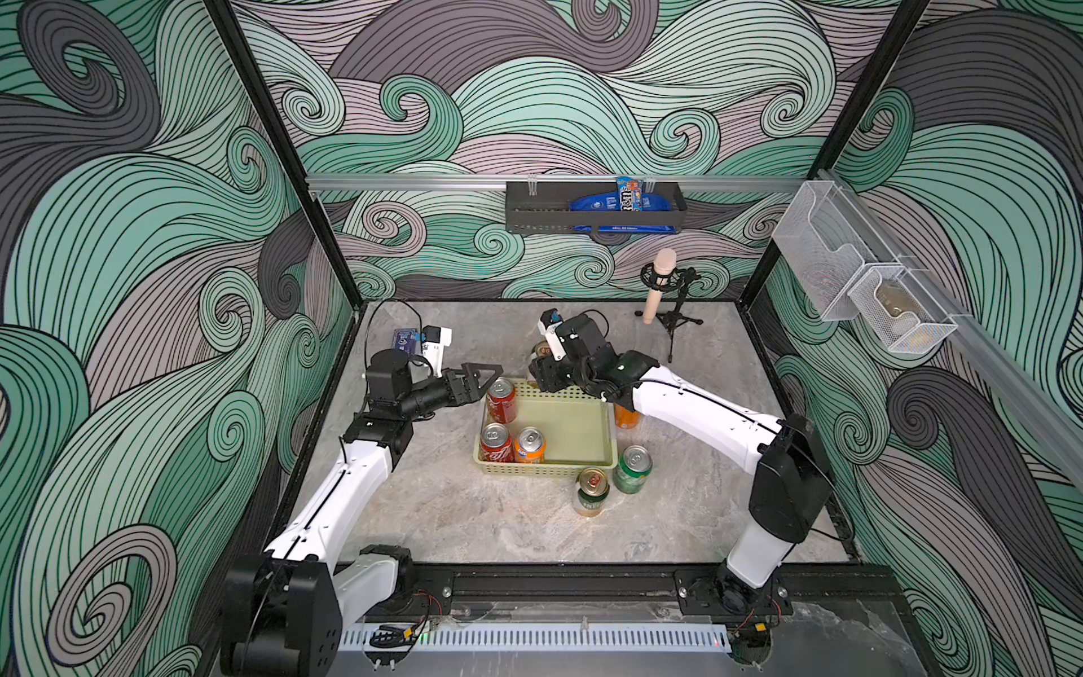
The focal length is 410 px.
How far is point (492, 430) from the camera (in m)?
0.841
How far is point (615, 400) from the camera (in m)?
0.595
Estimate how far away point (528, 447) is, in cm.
82.4
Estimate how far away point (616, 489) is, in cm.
87.0
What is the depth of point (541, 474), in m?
0.870
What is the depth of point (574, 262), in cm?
118.2
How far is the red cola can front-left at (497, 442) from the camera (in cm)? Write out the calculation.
Physical size ≈ 8.2 cm
Endpoints: (497, 422), (497, 463)
Size in the image = 463 - 422 = 41 px
Distance from the camera = focal length · physical size / size in the image = 410 · 8.2 / 41 = 82.0 cm
